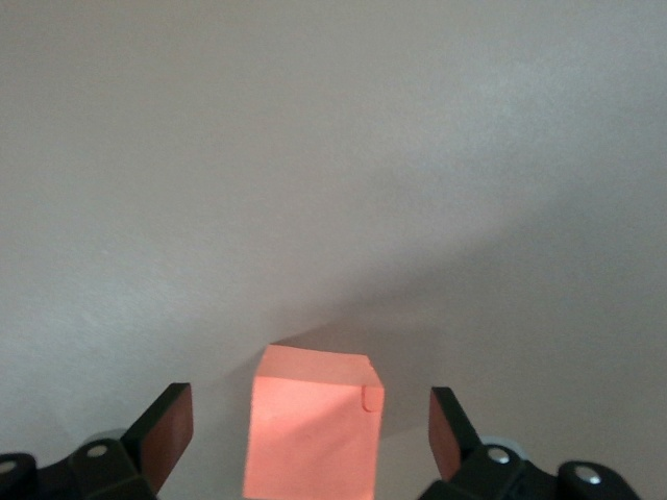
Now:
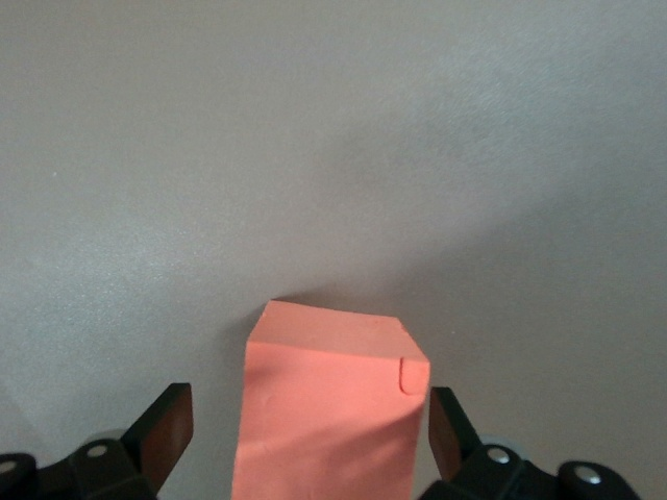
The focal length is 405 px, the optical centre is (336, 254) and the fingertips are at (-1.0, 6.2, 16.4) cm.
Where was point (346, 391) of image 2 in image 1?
[325, 410]
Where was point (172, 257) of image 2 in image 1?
[192, 310]
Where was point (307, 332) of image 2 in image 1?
[298, 368]
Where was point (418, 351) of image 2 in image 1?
[377, 380]
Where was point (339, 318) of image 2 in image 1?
[321, 356]
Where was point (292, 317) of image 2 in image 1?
[286, 357]
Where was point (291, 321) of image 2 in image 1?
[285, 360]
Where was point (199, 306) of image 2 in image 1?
[214, 350]
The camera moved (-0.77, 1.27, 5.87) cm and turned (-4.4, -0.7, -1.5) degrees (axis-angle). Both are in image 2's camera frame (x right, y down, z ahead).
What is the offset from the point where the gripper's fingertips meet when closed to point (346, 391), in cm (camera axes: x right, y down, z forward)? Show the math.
Match in image 1: (325, 410)
Lens distortion: small
With the camera's turn undone = (325, 410) rotated by (4.4, 0.7, 1.5) degrees = (327, 375)
Shift in x = 327 - 346 = -19 px
Pixels from centre = 327 - 336 = -9 px
Depth = (focal length · move right - pixels from centre · move ahead) / shift = (405 · (-0.77) - (-9) · 5.87) / (-19) = (-311.85 - (-52.83)) / (-19) = -259.02 / (-19) = 13.6 cm
Right of the camera = (x - centre x) · depth / focal length = (346 - 336) · 13.6 / 405 = 0.3 cm
Down from the camera = (y - centre y) · depth / focal length = (391 - 254) · 13.6 / 405 = 4.6 cm
Offset = (right, down, depth) - fingertips = (0.3, 4.6, 13.6) - (-1.0, 6.2, 16.4) = (1.3, -1.6, -2.8) cm
Would closing now pinch that exact spot? no
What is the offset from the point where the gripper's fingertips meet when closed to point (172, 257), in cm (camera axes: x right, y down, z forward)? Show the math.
Match in image 1: (192, 310)
Lens distortion: small
With the camera's turn undone = (192, 310) rotated by (4.4, 0.7, 1.5) degrees = (198, 275)
Shift in x = 198 - 172 = 26 px
Pixels from centre = 198 - 336 = -138 px
Depth = (focal length · move right - pixels from centre · move ahead) / shift = (405 · (-0.77) - (-138) · 5.87) / 26 = (-311.85 - (-810.06)) / 26 = 498.21 / 26 = 19.2 cm
Right of the camera = (x - centre x) · depth / focal length = (172 - 336) · 19.2 / 405 = -7.8 cm
Down from the camera = (y - centre y) · depth / focal length = (257 - 254) · 19.2 / 405 = 0.1 cm
Offset = (right, down, depth) - fingertips = (-7.8, 0.1, 19.2) - (-1.0, 6.2, 16.4) = (-6.8, -6.1, 2.8) cm
Would closing now pinch that exact spot? no
